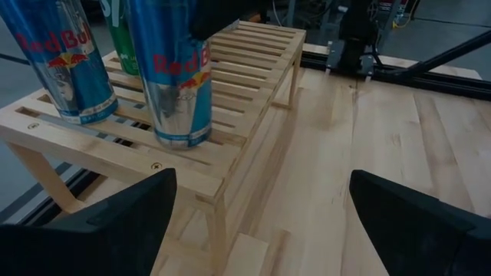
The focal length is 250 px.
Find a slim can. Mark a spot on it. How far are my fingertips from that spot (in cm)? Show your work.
Where the fingertips would meet: at (270, 184), depth ≈ 11.0 cm
Slim can: at (47, 23), depth ≈ 17.6 cm
Forward = object depth - fingertip depth = 17.6 - 11.0 = 6.6 cm
Right of the fingertips ≈ -15.3 cm
Down from the fingertips ≈ -10.3 cm
Total distance = √(forward² + right² + down²) = √(6.6² + (-15.3)² + (-10.3)²) = 19.6 cm
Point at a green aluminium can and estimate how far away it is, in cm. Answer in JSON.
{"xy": [115, 18], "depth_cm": 25.1}
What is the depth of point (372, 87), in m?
0.647
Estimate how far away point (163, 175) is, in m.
0.095
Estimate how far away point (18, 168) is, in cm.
159.6
